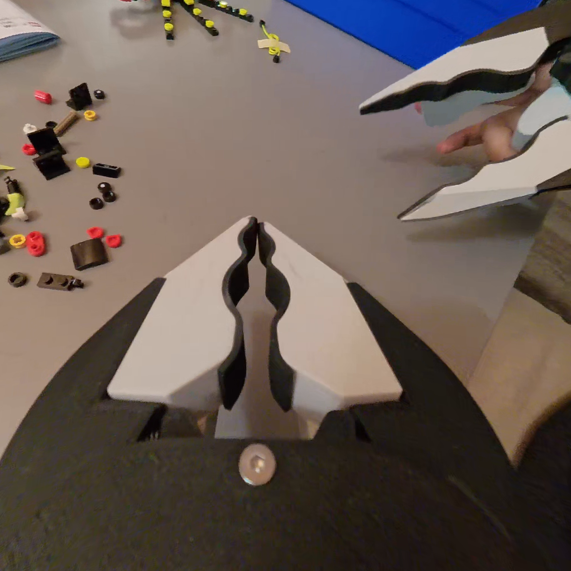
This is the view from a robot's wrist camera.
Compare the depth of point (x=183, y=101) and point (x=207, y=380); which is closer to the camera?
Point (x=207, y=380).
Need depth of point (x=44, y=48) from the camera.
9.1 in.
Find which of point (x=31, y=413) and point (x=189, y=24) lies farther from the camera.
Point (x=189, y=24).
